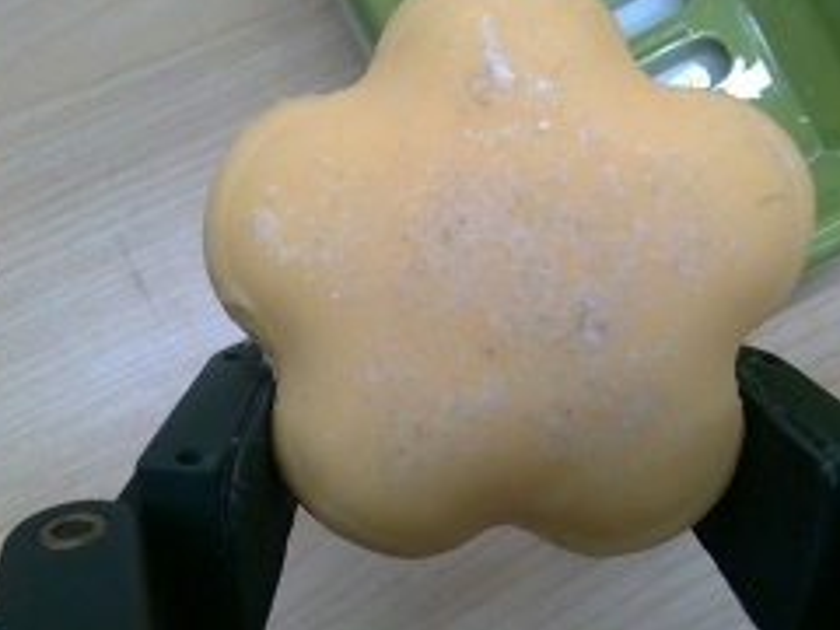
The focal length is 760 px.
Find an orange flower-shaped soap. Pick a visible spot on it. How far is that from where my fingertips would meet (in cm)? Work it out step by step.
Where the fingertips would meet: pixel (482, 425), depth ≈ 11.2 cm
Orange flower-shaped soap: pixel (512, 222), depth ≈ 7.6 cm
Forward = object depth - fingertip depth = 7.6 - 11.2 = -3.6 cm
Right of the fingertips ≈ 0.0 cm
Down from the fingertips ≈ -2.2 cm
Distance = √(forward² + right² + down²) = √((-3.6)² + 0.0² + (-2.2)²) = 4.2 cm
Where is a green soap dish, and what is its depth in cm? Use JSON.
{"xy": [831, 40], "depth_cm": 15.4}
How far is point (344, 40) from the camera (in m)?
0.176
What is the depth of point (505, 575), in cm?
17.0
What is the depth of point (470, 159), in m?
0.076
